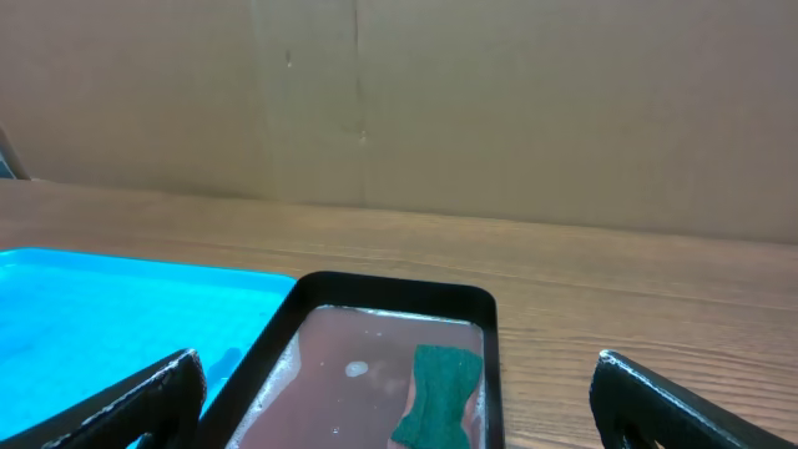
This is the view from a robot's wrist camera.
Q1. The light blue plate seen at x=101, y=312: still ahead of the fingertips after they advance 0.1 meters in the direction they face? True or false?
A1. True

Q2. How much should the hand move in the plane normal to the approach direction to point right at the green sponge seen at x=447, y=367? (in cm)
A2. Right: 4.2 centimeters; down: 18.0 centimeters

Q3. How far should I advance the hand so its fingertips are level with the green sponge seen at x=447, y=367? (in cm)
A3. 18.7 centimeters

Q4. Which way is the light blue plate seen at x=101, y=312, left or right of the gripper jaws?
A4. Left

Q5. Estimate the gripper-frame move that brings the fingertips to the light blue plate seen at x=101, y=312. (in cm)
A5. Left: 30.0 centimeters; down: 18.0 centimeters; forward: 25.8 centimeters

